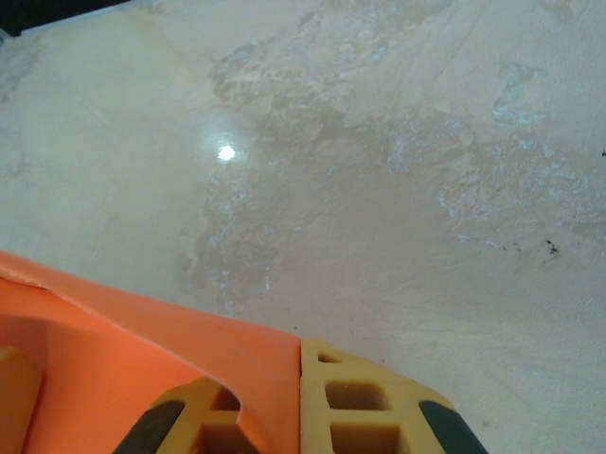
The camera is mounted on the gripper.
**Question:** Quick one: how much further out is the spot at pixel (157, 107) than the spot at pixel (605, 187)?
**Answer:** 18.0 centimetres

**Question:** Tell me the distance from the camera to the spot at pixel (590, 419).
**Answer:** 18.2 centimetres

**Question:** The spot at pixel (82, 81) or the spot at pixel (448, 60), which one's closer?
**Answer:** The spot at pixel (448, 60)

**Question:** For this image, determine the depth of the spot at pixel (402, 136).
**Answer:** 28.1 centimetres

**Question:** Depth of the spot at pixel (410, 181) from the viewer?
**Answer:** 26.5 centimetres

